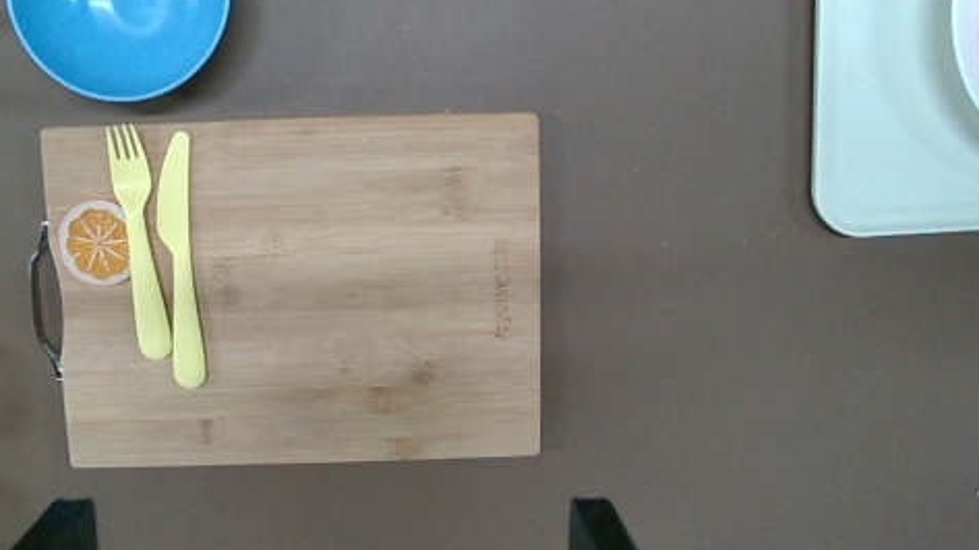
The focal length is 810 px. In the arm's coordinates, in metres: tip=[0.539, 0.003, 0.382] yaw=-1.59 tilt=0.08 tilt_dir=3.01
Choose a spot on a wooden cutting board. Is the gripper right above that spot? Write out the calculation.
Wooden cutting board: at (367, 247)
Spot straight below the gripper: (375, 213)
Offset right in the image ≈ -0.006 m
Offset up in the image ≈ -0.023 m
Image right, in the arm's axes = (cos(yaw), sin(yaw)) = (cos(-1.59), sin(-1.59)) = (-0.019, -1.000)
Image up, in the arm's axes = (-sin(yaw), cos(yaw)) = (1.000, -0.019)
Move = offset right × image right + offset up × image up = -0.006 × (-0.019, -1.000) + (-0.023) × (1.000, -0.019) = (-0.023, 0.006) m
Target = tip + move = (0.539, 0.003) + (-0.023, 0.006) = (0.516, 0.009) m
Distance to move = √((-0.023)² + 0.006²) = 0.024 m
Lined up (within 0.02 m)? 0.024 ≥ 0.02, so no
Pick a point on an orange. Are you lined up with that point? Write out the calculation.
Orange: at (92, 234)
Spot straight below the gripper: (375, 213)
Offset right in the image ≈ -0.189 m
Offset up in the image ≈ -0.011 m
Image right, in the arm's axes = (cos(yaw), sin(yaw)) = (cos(-1.59), sin(-1.59)) = (-0.019, -1.000)
Image up, in the arm's axes = (-sin(yaw), cos(yaw)) = (1.000, -0.019)
Move = offset right × image right + offset up × image up = -0.189 × (-0.019, -1.000) + (-0.011) × (1.000, -0.019) = (-0.007, 0.189) m
Target = tip + move = (0.539, 0.003) + (-0.007, 0.189) = (0.532, 0.192) m
Distance to move = √((-0.007)² + 0.189²) = 0.189 m
Lined up (within 0.02 m)? 0.189 ≥ 0.02, so no
